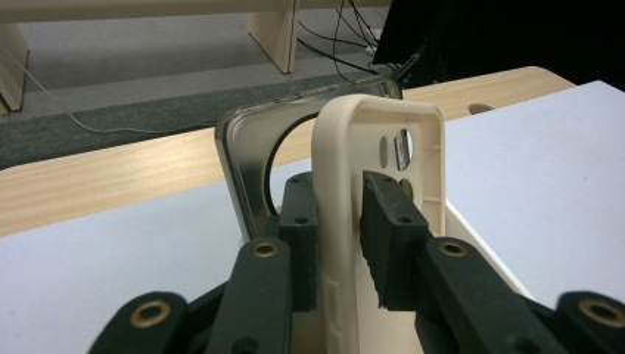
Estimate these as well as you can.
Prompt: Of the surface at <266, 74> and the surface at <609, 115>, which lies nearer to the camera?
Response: surface at <609, 115>

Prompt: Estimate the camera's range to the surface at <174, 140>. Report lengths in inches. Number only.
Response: 13.0

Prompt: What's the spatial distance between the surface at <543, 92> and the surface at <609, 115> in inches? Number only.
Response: 3.8

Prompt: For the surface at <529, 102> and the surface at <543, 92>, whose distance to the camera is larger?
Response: surface at <543, 92>

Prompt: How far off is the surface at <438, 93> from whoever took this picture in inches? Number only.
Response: 18.0

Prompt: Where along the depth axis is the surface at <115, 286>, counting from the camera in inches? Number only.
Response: 7.8

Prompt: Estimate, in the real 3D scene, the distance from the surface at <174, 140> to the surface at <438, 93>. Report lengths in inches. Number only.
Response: 14.1

